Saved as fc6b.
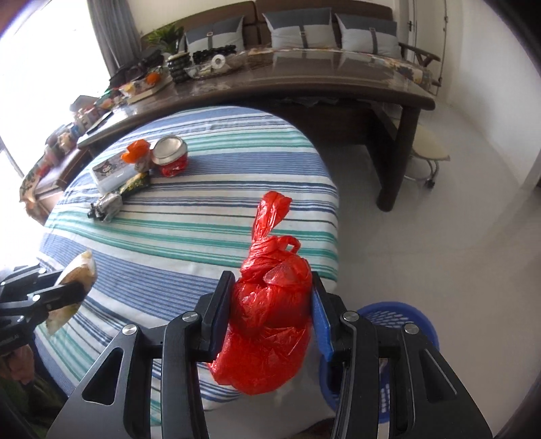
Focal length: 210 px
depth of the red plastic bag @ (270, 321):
0.096 m.
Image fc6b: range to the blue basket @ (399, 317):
0.348 m.
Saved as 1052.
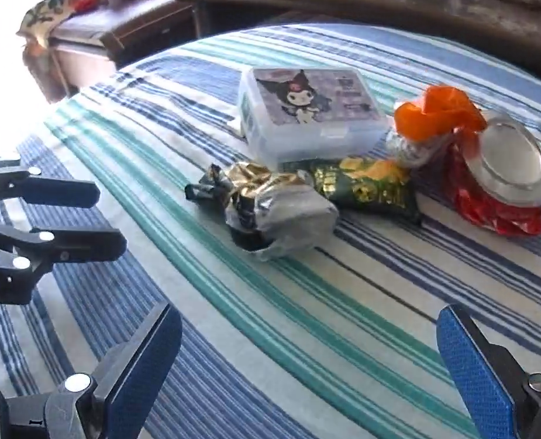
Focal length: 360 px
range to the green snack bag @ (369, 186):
0.196 m.
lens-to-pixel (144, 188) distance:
0.247 m.
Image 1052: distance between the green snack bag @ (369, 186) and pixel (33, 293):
0.219 m.
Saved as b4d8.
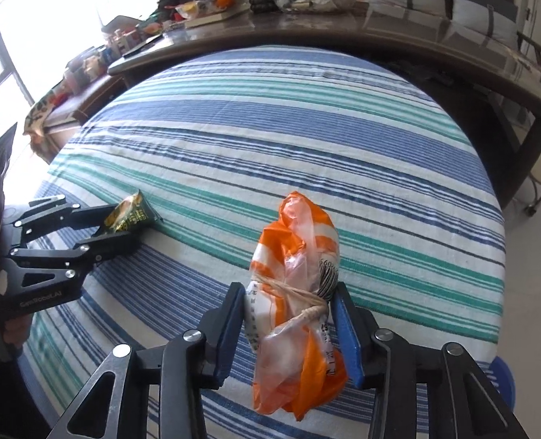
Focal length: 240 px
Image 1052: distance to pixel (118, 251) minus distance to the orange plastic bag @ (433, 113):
0.032 m.
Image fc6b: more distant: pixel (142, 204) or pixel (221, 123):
Pixel (221, 123).
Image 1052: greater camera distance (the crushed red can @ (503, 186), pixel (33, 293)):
Pixel (33, 293).
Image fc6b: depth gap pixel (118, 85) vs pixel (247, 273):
1.119 m.
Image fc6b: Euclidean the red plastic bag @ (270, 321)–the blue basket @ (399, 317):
0.406 m.
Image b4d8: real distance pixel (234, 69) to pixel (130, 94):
0.233 m.
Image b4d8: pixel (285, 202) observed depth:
0.128 m.
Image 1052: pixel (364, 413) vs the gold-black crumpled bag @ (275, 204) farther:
The gold-black crumpled bag @ (275, 204).
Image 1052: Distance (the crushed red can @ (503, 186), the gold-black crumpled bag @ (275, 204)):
0.118 m.
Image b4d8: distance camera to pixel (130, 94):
0.394 m.
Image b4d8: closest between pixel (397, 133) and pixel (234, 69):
Pixel (397, 133).
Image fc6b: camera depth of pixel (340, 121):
0.776 m.
